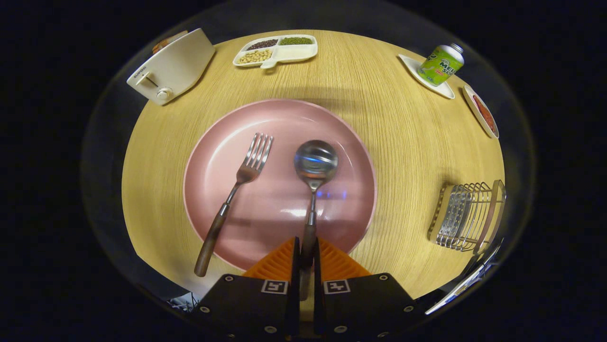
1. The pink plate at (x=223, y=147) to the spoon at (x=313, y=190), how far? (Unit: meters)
0.124
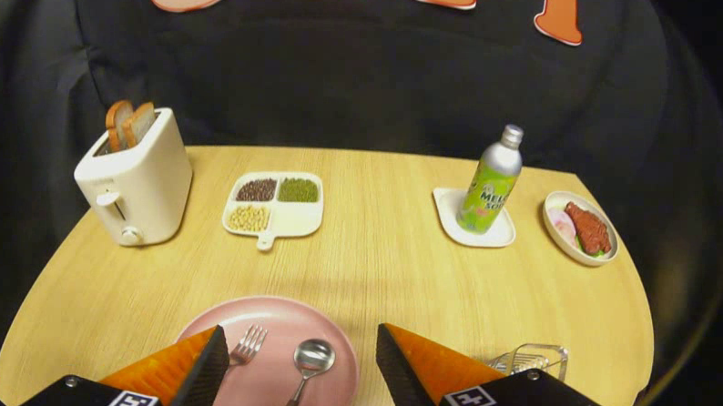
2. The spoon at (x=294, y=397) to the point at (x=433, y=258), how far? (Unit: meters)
0.288
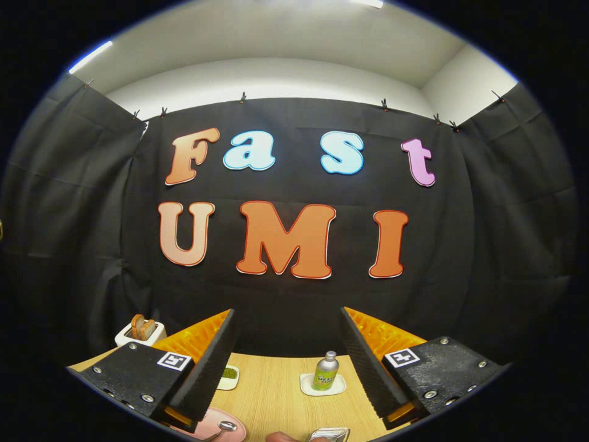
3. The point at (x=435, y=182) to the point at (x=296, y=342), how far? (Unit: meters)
1.055
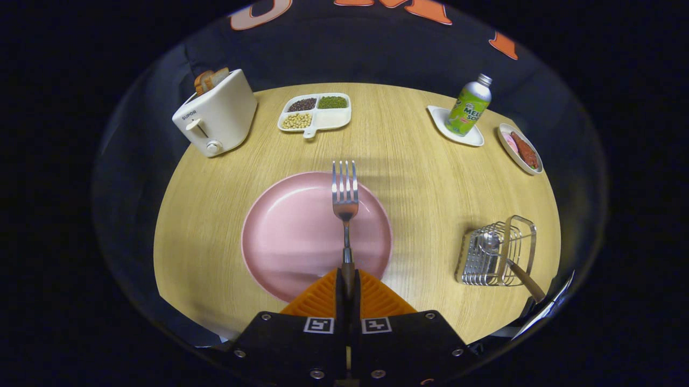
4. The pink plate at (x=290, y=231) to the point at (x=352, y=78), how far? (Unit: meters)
0.618
